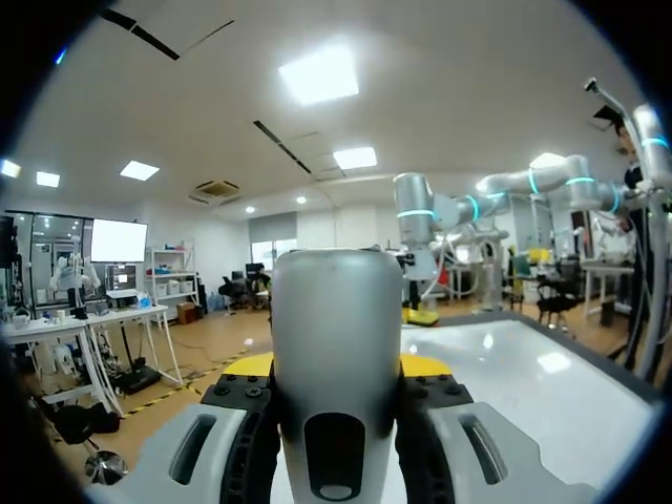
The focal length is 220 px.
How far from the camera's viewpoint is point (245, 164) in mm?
2990

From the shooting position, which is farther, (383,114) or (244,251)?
(244,251)

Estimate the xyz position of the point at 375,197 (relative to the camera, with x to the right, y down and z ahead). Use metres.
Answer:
(0.784, -1.431, 4.955)

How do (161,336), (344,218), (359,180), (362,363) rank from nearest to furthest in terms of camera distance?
1. (362,363)
2. (161,336)
3. (359,180)
4. (344,218)

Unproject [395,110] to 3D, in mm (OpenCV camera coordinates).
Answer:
(607, -1681, 2044)

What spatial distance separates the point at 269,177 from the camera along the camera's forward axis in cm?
365.0

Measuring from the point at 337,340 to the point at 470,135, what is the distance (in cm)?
340.2

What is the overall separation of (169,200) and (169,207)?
7.75 inches

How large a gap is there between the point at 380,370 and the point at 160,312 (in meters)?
1.865

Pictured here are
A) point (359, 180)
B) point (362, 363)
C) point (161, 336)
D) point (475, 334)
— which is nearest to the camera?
point (362, 363)

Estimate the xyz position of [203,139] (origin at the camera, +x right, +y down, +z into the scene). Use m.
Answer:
(-1.716, -1.504, 2.071)

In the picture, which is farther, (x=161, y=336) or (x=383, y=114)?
(x=161, y=336)

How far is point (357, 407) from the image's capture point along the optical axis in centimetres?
6.7

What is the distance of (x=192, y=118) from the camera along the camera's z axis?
1.626 metres

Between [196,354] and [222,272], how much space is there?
3.196 meters

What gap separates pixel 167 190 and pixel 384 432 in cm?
474.6

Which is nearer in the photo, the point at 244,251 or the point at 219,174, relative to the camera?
the point at 219,174

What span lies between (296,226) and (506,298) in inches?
192.46

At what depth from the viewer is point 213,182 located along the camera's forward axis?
333.8 cm

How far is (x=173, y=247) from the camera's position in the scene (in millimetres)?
3658

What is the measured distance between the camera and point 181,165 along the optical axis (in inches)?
98.29

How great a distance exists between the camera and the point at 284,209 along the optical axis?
17.072 feet

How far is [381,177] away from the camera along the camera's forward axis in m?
3.940
